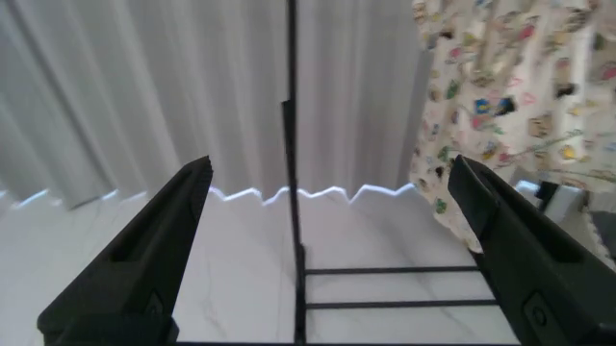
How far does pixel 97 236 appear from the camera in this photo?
1302 millimetres

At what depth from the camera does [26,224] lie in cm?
134.8

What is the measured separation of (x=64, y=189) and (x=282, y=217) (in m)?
1.001

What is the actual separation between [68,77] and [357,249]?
130.3 centimetres

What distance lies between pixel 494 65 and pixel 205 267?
1.114 meters

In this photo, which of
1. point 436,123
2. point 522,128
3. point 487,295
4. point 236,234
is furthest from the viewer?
point 236,234

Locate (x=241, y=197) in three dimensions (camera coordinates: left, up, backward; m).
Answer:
(0.310, -0.107, -1.484)

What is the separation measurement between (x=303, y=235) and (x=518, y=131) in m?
0.913

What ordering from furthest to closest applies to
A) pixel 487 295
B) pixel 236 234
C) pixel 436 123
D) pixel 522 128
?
pixel 236 234 → pixel 487 295 → pixel 436 123 → pixel 522 128

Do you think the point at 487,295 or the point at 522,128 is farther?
the point at 487,295

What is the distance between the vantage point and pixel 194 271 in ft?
3.865

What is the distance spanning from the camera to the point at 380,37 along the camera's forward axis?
1155 millimetres

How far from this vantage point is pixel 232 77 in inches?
48.79

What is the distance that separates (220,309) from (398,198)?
932 millimetres

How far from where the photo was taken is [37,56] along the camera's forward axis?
111.6 centimetres

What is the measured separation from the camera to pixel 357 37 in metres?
1.150

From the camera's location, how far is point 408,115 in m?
1.359

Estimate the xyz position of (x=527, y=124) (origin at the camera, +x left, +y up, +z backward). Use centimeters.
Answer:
(-41.6, 9.6, -57.8)

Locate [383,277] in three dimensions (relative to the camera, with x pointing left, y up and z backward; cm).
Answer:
(-29.0, -38.4, -116.4)

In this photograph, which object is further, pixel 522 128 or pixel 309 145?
pixel 309 145

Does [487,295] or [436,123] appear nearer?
[436,123]

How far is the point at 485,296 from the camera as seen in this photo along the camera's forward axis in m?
1.098

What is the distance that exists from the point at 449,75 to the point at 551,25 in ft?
0.669
